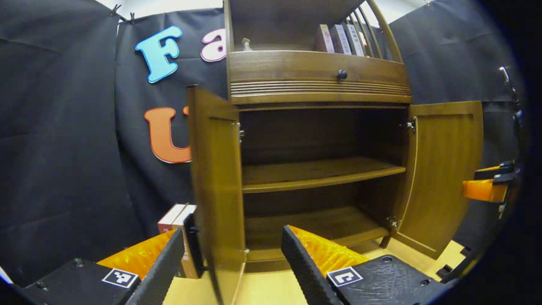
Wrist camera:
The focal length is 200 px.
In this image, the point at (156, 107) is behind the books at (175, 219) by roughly 32 cm.
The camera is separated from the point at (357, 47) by 62 cm.
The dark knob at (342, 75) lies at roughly 43 cm from the camera.
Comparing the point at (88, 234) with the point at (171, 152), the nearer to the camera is the point at (88, 234).
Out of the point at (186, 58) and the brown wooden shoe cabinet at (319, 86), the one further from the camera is the point at (186, 58).
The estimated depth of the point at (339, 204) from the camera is 85 cm.
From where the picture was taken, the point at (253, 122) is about 74 cm away.
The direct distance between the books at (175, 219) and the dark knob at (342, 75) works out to 58 cm.
